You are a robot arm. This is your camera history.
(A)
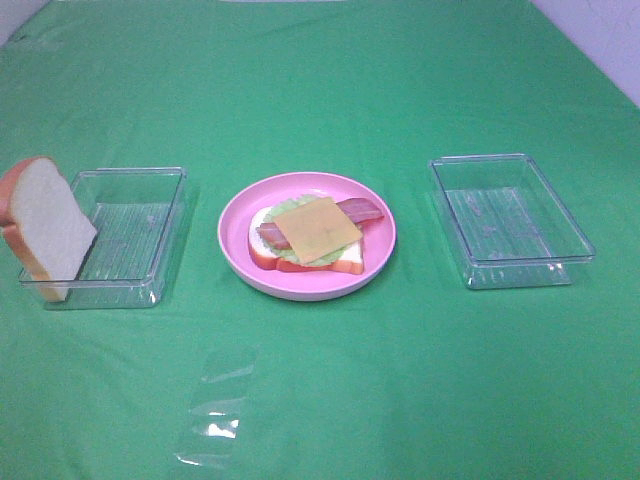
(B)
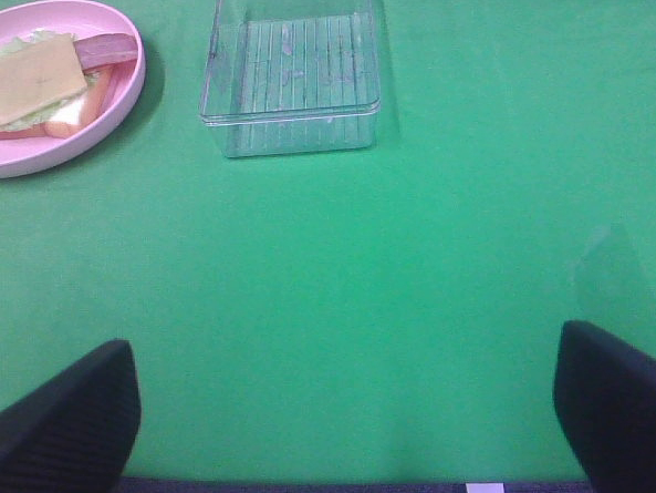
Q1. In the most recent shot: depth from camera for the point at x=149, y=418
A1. The point at x=149, y=418 sits about 33.6 centimetres away.

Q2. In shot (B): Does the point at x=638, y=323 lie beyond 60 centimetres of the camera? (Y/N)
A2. N

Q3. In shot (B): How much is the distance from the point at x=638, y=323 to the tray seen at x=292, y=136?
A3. About 26.5 centimetres, straight-line.

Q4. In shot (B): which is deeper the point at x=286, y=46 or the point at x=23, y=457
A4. The farther one is the point at x=286, y=46.

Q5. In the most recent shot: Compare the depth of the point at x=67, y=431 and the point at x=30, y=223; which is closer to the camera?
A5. The point at x=67, y=431 is nearer the lens.

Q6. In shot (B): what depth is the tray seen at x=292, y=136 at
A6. Somewhere near 42.0 centimetres.

